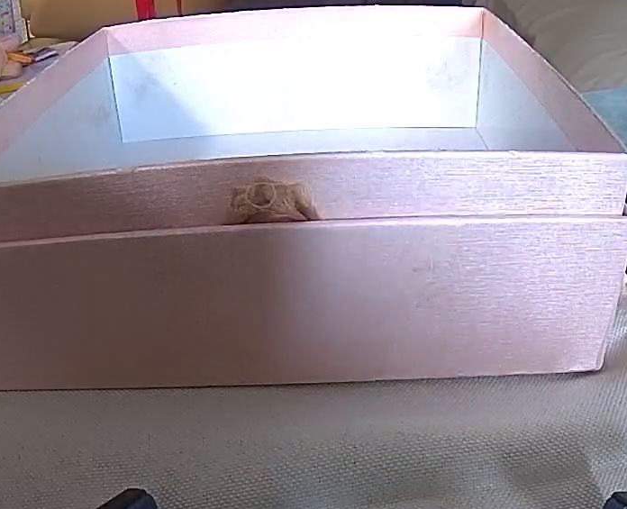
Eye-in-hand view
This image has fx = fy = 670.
<question>Find how much deeper pixel (x=57, y=354) is than pixel (x=559, y=465) in this image. Round it.</question>
<answer>1 in</answer>
<question>How far does the camera sit from the pink box at (x=270, y=293)? Round it.</question>
<answer>7 in</answer>
<question>Pixel (x=559, y=465) is how far from the pink box at (x=270, y=293)? Round it.</question>
<answer>3 in</answer>
<question>Estimate how far pixel (x=391, y=480) lies from pixel (x=57, y=354) in the physical scene. Round it.</question>
<answer>4 in</answer>
